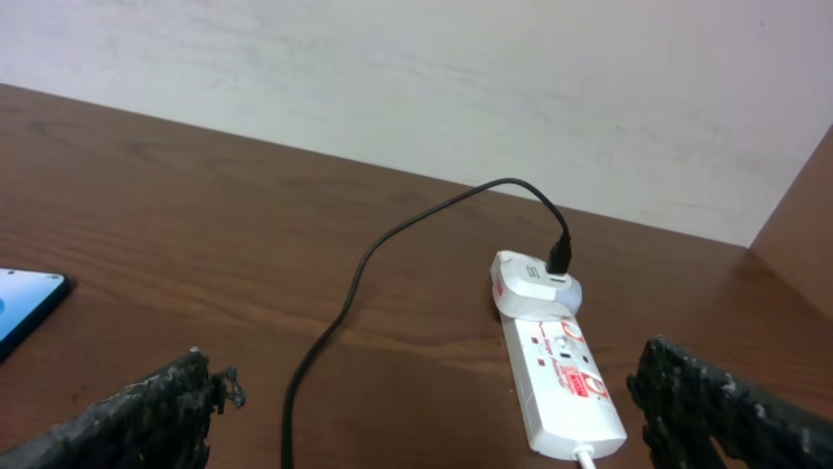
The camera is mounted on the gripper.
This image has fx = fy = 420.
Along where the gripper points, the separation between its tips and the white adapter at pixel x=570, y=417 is 130 millimetres.
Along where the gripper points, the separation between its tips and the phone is 175 millimetres.
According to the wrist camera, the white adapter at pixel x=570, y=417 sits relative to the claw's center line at 155 millimetres down.
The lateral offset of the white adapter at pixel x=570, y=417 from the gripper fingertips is 103 millimetres right.
